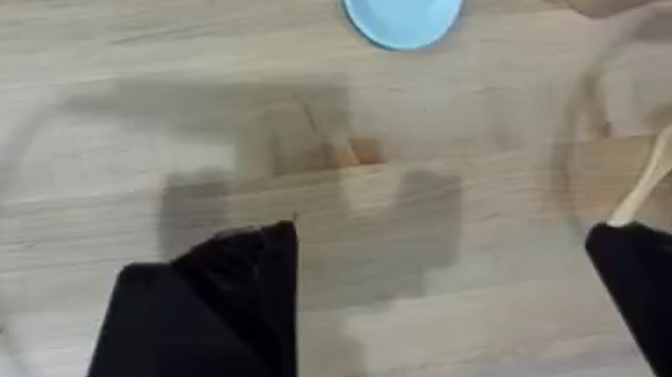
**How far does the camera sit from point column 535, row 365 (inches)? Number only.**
17.8

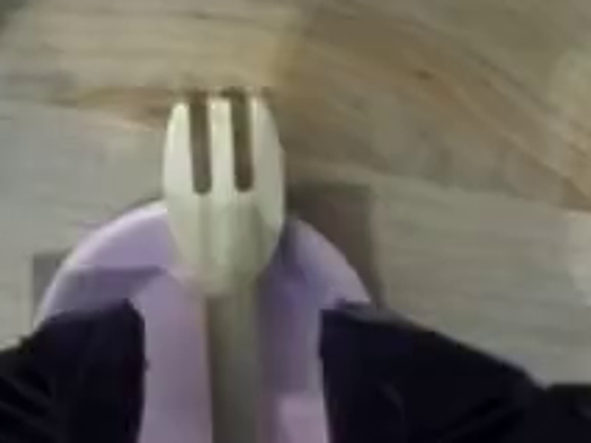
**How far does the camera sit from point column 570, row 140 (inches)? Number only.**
9.1

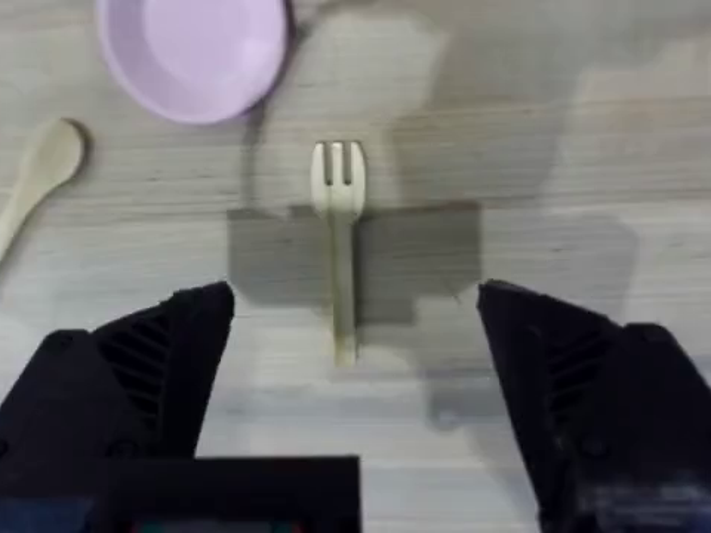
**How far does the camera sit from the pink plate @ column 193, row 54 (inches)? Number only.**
9.1

